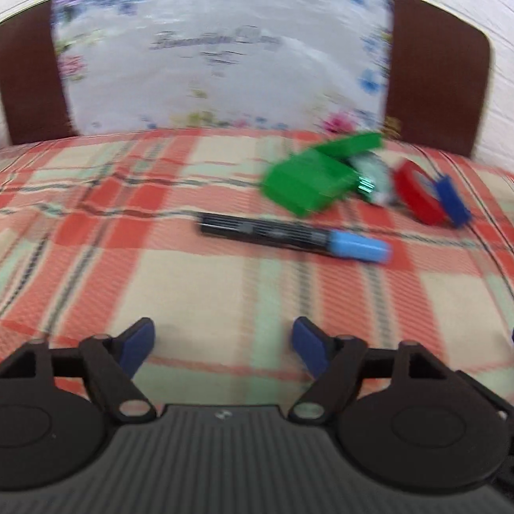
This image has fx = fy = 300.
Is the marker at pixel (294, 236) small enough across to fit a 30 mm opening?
Yep
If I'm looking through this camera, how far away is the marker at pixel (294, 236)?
18.9 cm
